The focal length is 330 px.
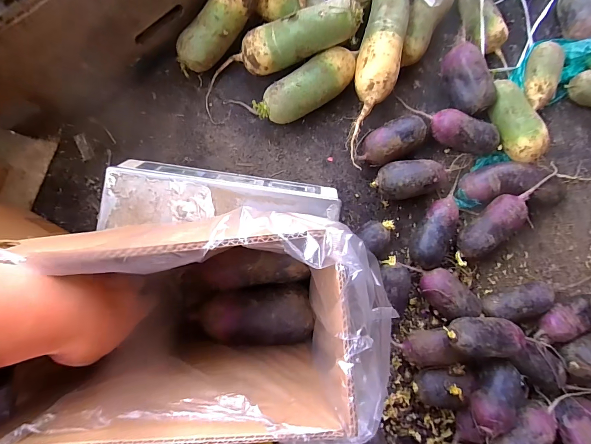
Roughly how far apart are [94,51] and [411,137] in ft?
1.626

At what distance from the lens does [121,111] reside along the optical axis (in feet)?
1.880

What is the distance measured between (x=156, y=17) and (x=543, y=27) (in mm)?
675

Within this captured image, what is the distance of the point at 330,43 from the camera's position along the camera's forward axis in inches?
19.69

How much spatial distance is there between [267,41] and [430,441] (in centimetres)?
70.5

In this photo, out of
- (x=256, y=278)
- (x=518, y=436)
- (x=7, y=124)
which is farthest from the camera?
(x=7, y=124)

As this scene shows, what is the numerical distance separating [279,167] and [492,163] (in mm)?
372

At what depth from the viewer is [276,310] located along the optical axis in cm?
34.7

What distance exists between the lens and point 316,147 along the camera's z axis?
0.585 meters

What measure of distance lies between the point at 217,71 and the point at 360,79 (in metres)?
0.245

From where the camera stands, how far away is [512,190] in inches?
20.90

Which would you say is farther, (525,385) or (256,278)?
(525,385)

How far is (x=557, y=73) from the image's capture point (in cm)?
52.9

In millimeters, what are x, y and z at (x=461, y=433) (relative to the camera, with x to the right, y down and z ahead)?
(266, 337, 523)

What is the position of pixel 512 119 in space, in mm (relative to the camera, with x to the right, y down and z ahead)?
(361, -171, 530)

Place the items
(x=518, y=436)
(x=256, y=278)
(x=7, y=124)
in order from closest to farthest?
(x=256, y=278), (x=518, y=436), (x=7, y=124)

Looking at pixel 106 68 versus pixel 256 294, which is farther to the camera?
pixel 106 68

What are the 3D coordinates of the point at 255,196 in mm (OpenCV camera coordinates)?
(-57, -37, 480)

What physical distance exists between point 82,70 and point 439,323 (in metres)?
0.695

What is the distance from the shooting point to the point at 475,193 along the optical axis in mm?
545

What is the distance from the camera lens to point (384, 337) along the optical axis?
0.769 feet

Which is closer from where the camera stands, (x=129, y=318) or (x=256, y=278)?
(x=129, y=318)

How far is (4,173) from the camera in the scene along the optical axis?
0.565 meters
